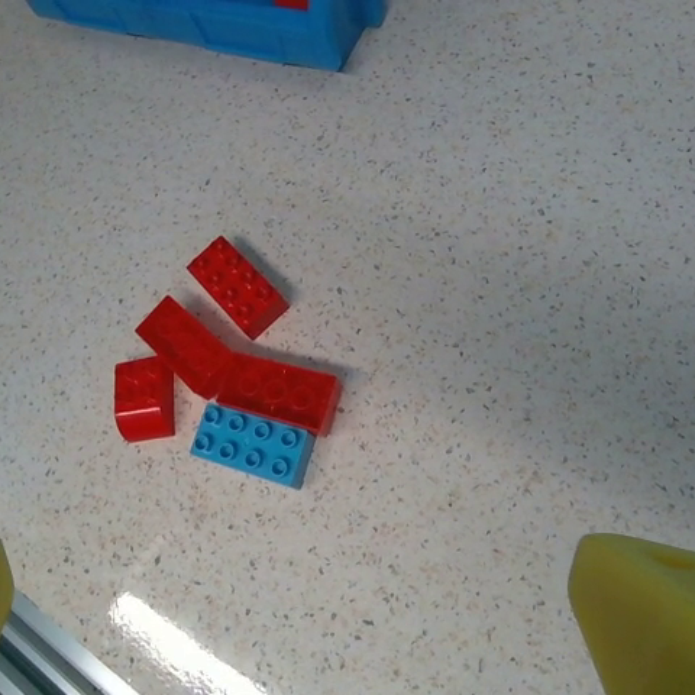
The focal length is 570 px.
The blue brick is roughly 0.03 meters across.
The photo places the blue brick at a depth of 0.31 meters.
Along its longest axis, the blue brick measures 0.07 meters.
